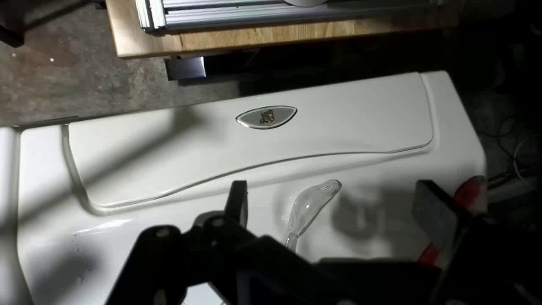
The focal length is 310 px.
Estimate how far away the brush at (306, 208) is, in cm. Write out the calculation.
Real size ~ 4.0 cm
Opposite edges: (294, 200), (316, 216)
Apparent size = sqrt((316 - 294)**2 + (216 - 200)**2) = 27 px
Distance from the camera = focal length * real size / apparent size = 310 * 4.0 / 27 = 45.9 cm
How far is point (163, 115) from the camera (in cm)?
47.1
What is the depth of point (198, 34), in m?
0.52
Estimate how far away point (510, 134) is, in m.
1.56
